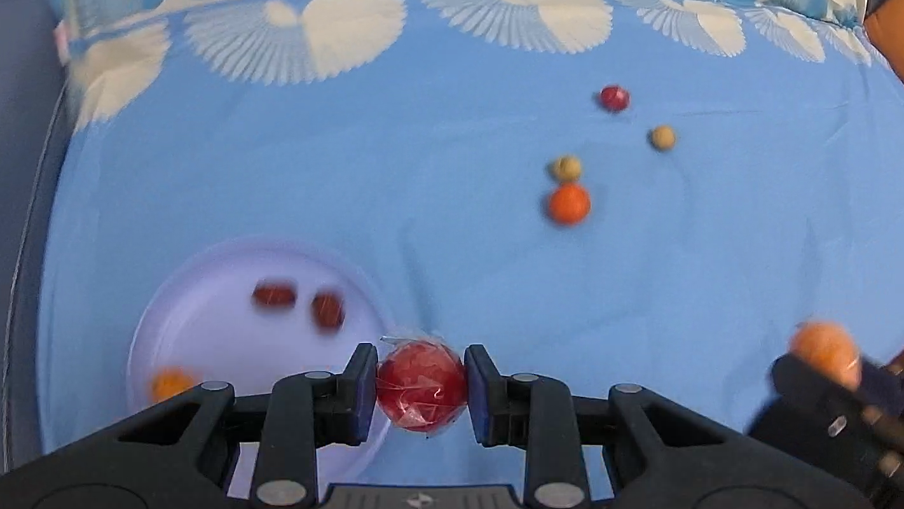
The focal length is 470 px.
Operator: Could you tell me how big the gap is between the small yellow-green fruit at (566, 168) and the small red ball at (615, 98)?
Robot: approx. 11.0cm
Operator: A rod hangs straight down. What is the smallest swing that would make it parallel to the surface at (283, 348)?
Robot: approx. 88°
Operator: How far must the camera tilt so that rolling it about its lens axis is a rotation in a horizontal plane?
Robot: approx. 29°
